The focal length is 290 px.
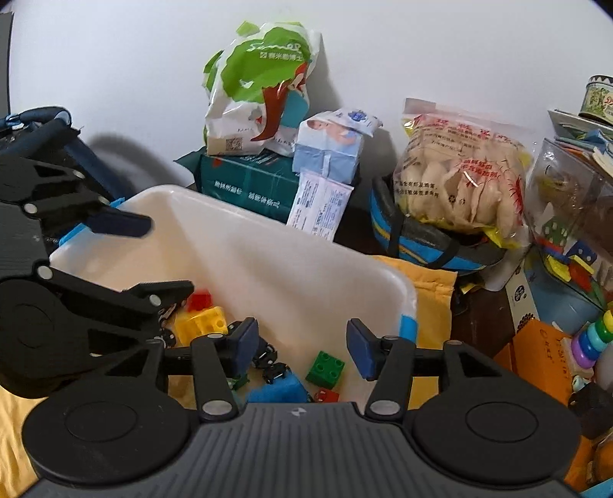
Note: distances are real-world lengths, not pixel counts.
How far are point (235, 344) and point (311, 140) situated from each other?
37.6cm

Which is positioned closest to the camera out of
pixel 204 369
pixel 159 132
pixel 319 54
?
pixel 204 369

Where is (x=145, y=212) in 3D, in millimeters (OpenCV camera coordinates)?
(-158, -45, 249)

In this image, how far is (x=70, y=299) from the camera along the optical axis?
0.088 m

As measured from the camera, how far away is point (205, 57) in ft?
1.708

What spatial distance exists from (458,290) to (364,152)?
328 millimetres

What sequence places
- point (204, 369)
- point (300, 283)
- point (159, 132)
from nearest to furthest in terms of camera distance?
point (204, 369), point (300, 283), point (159, 132)

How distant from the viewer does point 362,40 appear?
0.414 metres

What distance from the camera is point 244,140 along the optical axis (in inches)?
17.49

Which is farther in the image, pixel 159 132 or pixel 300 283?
pixel 159 132

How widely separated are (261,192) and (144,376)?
42.7 centimetres

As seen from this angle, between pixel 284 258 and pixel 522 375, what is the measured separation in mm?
321

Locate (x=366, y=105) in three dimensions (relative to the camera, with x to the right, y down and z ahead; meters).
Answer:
(0.121, -0.300, 0.494)

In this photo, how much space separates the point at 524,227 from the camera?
317 mm

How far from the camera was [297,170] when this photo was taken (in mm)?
447

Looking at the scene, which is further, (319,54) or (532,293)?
(319,54)

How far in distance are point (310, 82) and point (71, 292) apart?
0.564 meters

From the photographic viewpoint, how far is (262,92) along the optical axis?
0.405m

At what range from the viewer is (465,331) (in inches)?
15.05

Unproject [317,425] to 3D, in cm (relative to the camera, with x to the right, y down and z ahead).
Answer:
(0.3, 3.3, 5.0)

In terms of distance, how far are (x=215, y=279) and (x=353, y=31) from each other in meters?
0.501

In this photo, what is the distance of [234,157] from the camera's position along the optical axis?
46.3 centimetres
